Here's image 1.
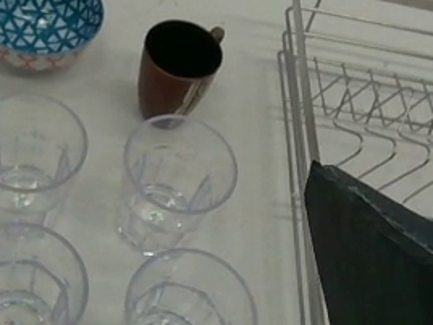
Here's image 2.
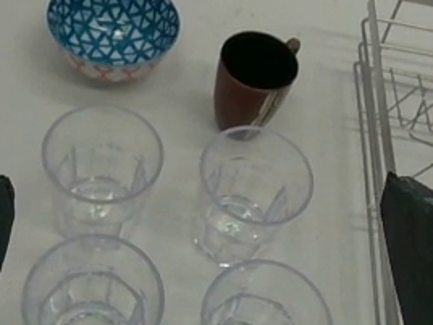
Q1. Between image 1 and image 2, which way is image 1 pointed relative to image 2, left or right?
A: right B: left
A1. A

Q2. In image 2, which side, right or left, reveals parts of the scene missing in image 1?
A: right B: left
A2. B

